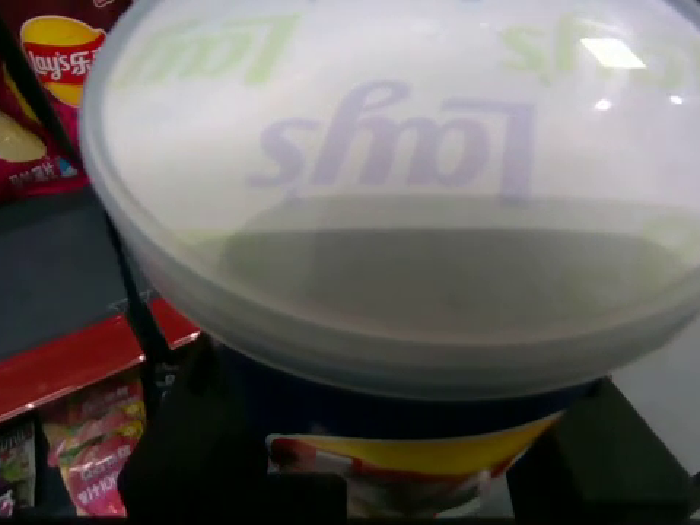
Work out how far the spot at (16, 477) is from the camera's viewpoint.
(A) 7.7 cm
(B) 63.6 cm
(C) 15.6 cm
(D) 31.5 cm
B
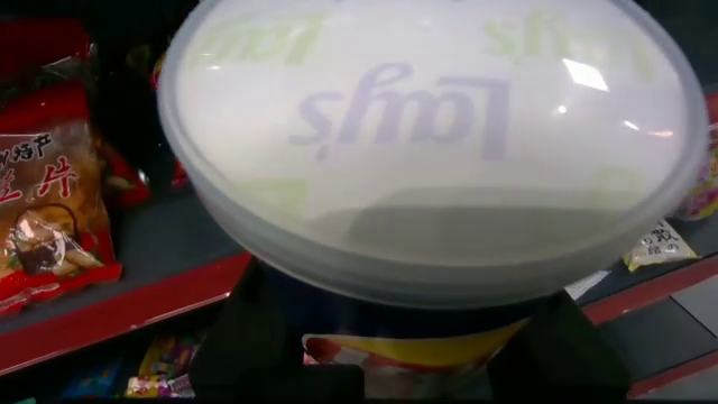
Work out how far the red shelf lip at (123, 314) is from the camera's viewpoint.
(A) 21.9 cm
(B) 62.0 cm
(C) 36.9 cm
C
